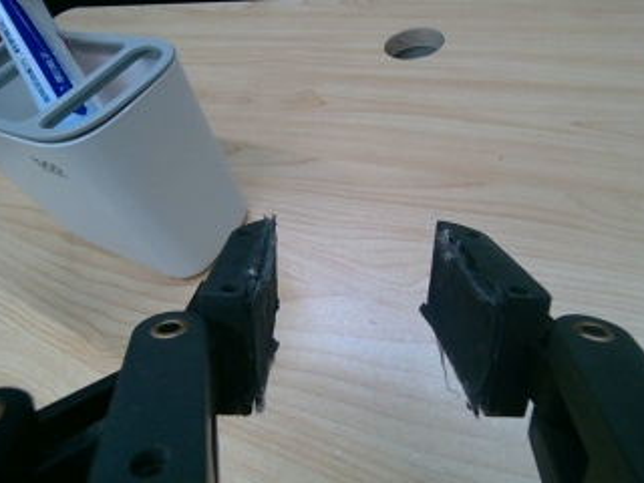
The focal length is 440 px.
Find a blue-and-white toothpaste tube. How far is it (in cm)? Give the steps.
Pixel: (51, 75)
Edges: (12, 55), (58, 30)
Size in the image = √((58 - 12)² + (55 - 30)²) = 52 px
Real size ≈ 2.7 cm
Distance from the camera = focal length × real size / size in the image = 440 × 2.7 / 52 = 22.8 cm
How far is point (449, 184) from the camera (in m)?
0.263
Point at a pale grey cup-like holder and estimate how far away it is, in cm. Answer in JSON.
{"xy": [123, 168], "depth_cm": 19.5}
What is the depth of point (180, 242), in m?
0.239
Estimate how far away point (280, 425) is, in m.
0.199
